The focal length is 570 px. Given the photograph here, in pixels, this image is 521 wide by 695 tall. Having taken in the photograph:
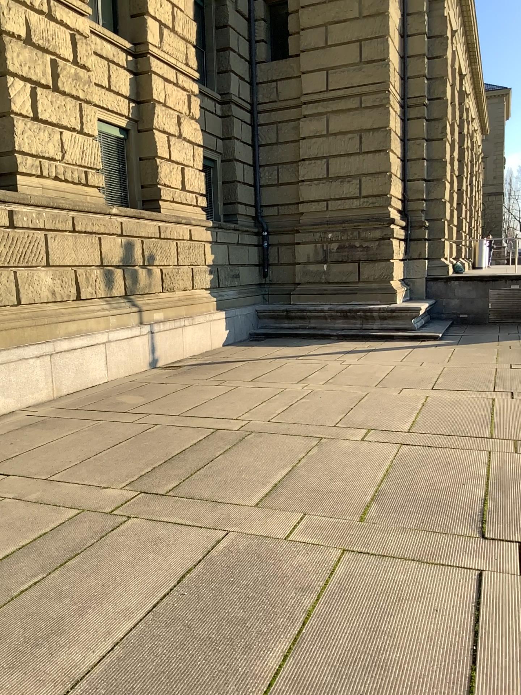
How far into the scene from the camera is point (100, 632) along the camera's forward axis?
2.63 meters

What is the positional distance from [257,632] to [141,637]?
0.52 m

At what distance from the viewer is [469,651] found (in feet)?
7.86

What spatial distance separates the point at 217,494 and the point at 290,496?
54 centimetres

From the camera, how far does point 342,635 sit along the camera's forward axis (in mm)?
2545

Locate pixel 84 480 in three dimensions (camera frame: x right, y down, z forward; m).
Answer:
(-1.36, 1.09, 4.45)

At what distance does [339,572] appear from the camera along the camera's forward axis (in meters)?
3.06

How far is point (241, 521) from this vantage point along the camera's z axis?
3748mm

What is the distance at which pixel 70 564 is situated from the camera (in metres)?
3.25

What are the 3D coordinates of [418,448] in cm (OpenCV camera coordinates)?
(136, 93, 493)

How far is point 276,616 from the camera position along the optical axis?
2.69 meters

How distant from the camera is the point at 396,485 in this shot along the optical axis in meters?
4.19

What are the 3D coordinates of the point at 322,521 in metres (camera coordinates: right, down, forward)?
(0.41, 1.16, 3.69)

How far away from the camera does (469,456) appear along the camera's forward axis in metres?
4.66

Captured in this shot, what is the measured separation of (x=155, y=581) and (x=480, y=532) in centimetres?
191
